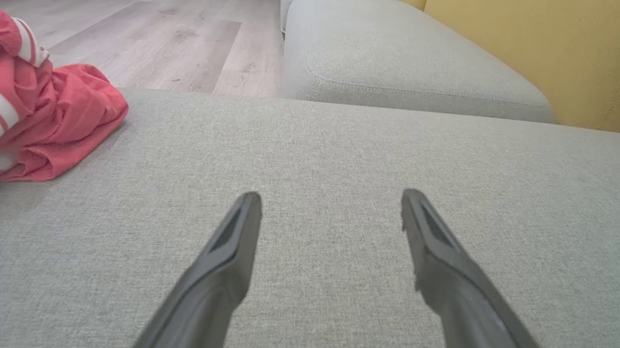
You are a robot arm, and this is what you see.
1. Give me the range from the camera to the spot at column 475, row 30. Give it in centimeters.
112.2cm
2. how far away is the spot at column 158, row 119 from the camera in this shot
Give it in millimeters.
370mm
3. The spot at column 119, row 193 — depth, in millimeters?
269mm
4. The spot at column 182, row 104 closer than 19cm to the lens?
no
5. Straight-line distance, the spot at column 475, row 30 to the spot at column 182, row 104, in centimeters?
106.3cm
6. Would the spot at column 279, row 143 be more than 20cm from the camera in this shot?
yes
